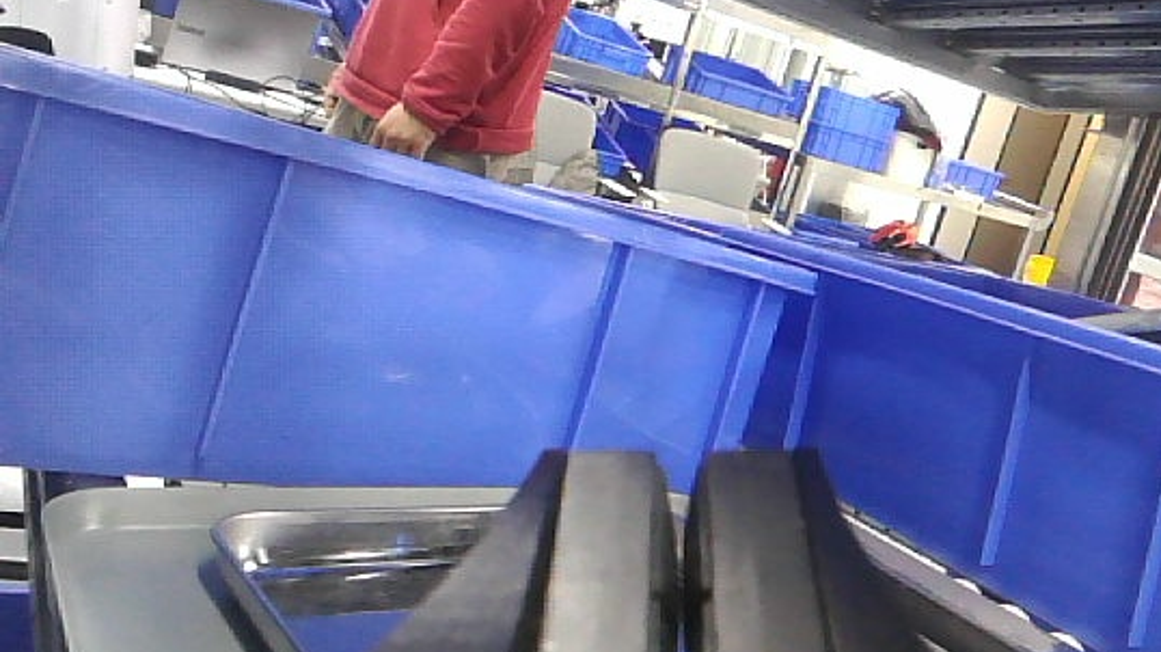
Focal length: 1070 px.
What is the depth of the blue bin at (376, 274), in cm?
52.4
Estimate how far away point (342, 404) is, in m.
0.534
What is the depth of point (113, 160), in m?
0.460
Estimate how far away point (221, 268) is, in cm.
49.3
